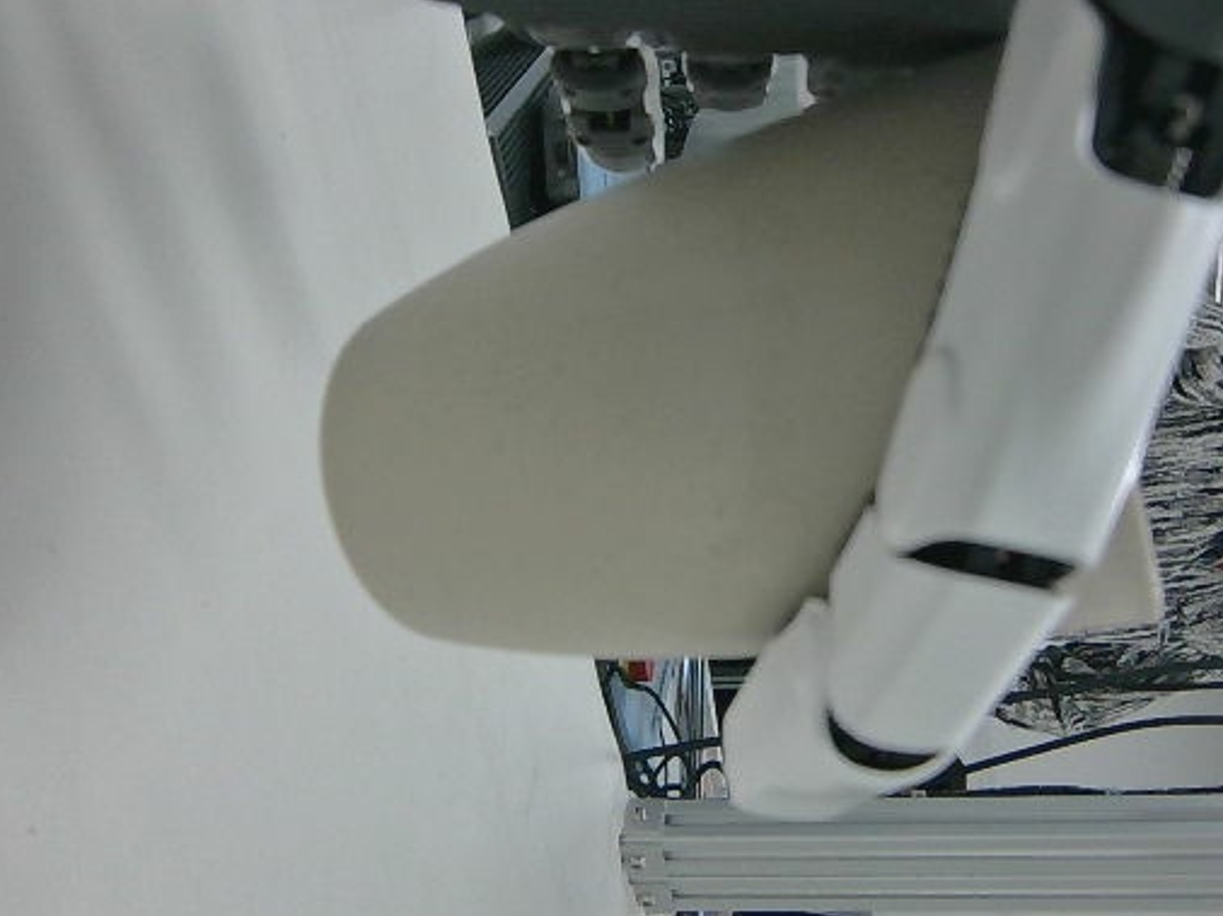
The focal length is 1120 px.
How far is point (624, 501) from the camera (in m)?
0.119
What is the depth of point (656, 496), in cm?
11.7
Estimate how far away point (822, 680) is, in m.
0.110
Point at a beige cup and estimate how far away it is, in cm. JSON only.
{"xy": [629, 412], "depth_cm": 11.8}
